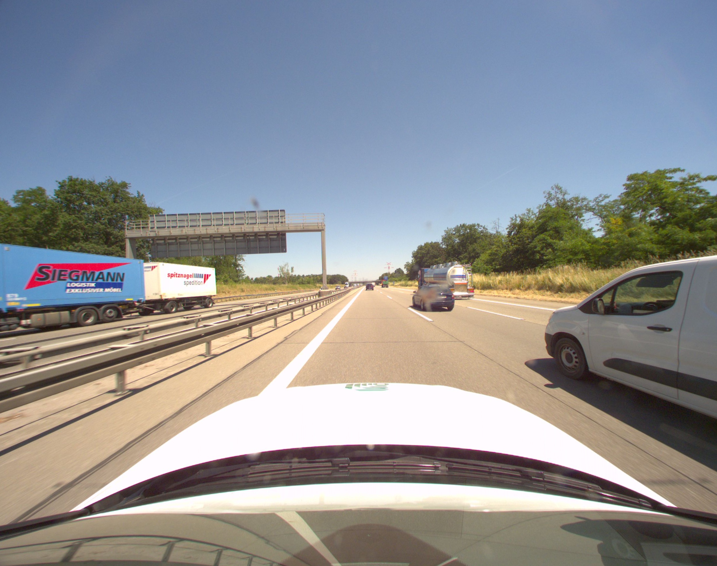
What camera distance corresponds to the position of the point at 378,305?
1888 cm

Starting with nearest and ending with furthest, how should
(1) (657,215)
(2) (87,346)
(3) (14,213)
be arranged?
1. (2) (87,346)
2. (1) (657,215)
3. (3) (14,213)

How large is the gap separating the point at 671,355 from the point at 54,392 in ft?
21.0

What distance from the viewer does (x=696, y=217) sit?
19.7 m

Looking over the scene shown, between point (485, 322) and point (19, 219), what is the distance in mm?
57982

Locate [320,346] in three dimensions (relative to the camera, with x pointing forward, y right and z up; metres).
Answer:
(6.61, -1.06, -1.58)

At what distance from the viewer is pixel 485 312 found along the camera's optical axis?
13501 millimetres

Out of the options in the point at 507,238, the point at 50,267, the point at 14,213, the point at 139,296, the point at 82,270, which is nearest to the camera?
the point at 50,267

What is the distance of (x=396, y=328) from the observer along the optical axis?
9125 millimetres

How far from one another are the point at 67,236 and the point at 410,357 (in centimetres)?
4738

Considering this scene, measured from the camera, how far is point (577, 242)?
3014cm

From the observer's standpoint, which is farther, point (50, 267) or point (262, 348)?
point (50, 267)

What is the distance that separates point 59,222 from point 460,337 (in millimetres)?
47809

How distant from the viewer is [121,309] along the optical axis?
1697cm

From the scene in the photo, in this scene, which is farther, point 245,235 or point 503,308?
point 245,235

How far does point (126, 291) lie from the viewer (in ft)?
56.6

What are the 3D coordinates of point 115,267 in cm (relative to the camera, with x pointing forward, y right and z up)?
(1665, -1541, 88)

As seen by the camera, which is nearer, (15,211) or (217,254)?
(217,254)

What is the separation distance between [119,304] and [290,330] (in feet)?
50.1

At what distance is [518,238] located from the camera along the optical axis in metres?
42.7

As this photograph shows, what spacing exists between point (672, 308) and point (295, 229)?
26.9 meters

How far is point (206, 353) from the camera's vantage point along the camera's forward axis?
584 centimetres

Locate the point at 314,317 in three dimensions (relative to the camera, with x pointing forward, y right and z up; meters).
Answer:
(12.53, -2.27, -1.66)
